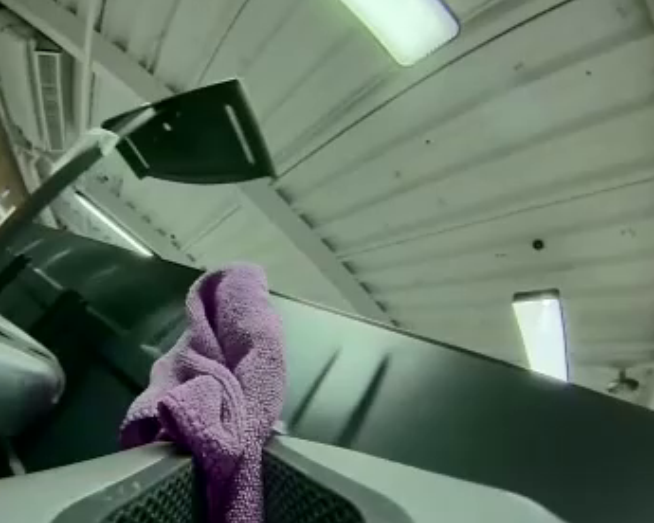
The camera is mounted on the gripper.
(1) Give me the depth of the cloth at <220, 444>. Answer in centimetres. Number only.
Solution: 7.2
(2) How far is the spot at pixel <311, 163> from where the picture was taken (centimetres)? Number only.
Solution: 157.2
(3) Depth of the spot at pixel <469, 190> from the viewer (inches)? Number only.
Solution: 53.4
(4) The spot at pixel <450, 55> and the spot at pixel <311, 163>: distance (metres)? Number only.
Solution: 0.849
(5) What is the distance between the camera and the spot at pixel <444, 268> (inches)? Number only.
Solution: 70.4
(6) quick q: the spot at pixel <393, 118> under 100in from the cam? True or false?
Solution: True
